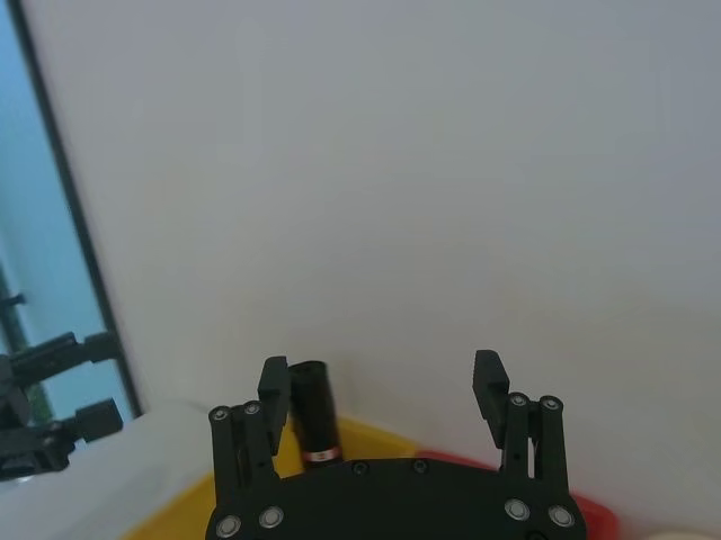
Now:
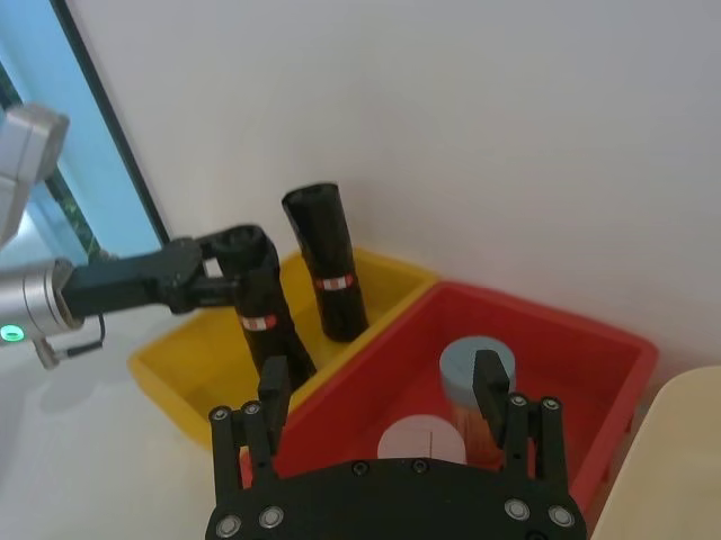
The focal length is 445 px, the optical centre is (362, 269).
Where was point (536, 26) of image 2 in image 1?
[488, 255]
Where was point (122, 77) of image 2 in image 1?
[117, 248]
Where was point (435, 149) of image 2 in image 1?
[411, 334]
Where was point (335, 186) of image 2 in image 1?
[323, 364]
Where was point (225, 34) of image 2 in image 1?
[227, 228]
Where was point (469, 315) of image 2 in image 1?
hidden
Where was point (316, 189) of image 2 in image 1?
[306, 368]
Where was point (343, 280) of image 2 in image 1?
[329, 452]
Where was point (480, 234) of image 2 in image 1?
[453, 407]
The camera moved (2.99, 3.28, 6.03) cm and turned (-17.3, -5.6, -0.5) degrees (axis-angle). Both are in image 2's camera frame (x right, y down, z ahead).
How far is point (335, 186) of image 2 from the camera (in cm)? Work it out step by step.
In image 1: (323, 364)
Lens distortion: small
With the camera's turn undone = (323, 364) rotated by (17.3, 5.6, 0.5) degrees = (367, 228)
Parallax in y = 228 - 186 = 42 px
Pixels from centre = 228 - 269 = -41 px
Depth = (focal length × move down - pixels from centre × move ahead) / parallax = (445 × 3.28 - (-41) × 6.03) / 42 = (1459.6 - (-247.23)) / 42 = 1706.83 / 42 = 40.6 cm
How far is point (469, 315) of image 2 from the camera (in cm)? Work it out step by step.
In image 1: hidden, so can't triangulate
Estimated depth ≈ 39.5 cm
